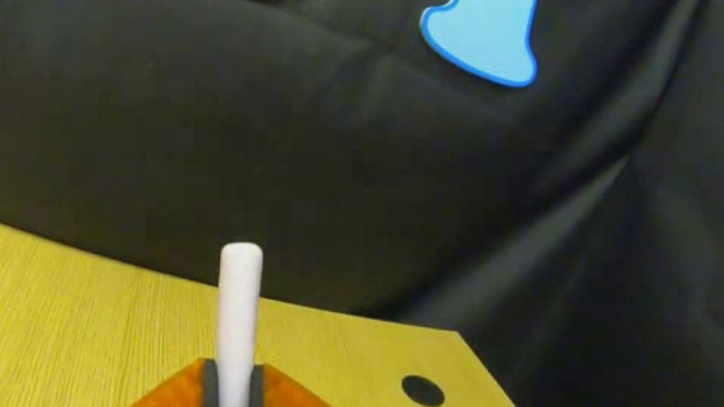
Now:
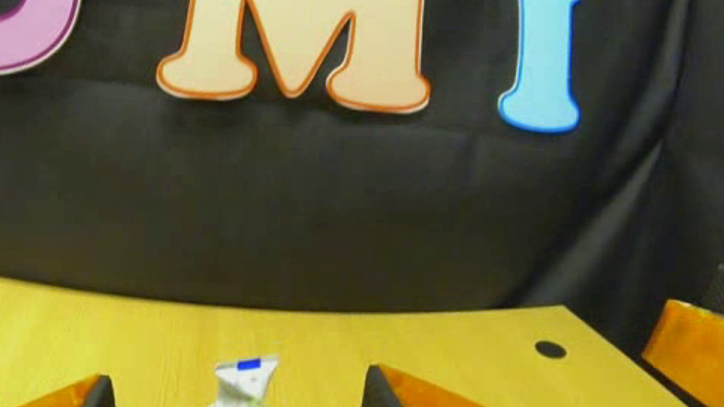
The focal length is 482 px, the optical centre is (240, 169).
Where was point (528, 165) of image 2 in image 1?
[447, 116]
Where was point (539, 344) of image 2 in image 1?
[409, 380]
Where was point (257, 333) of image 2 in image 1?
[0, 252]
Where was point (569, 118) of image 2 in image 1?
[519, 72]
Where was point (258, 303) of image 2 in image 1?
[26, 224]
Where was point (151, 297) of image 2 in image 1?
out of view
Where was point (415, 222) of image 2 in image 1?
[258, 159]
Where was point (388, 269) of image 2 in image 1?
[208, 218]
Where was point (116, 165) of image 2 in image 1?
out of view
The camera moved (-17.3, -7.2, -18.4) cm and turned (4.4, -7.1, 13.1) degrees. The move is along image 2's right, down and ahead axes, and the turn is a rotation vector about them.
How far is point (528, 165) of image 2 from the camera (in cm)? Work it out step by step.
Match in image 1: (447, 116)
Lens distortion: too large to triangulate
Depth by eye ≈ 65.2 cm
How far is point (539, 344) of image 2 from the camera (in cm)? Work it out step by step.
Match in image 1: (409, 380)
Lens distortion: too large to triangulate
Depth by eye ≈ 60.6 cm
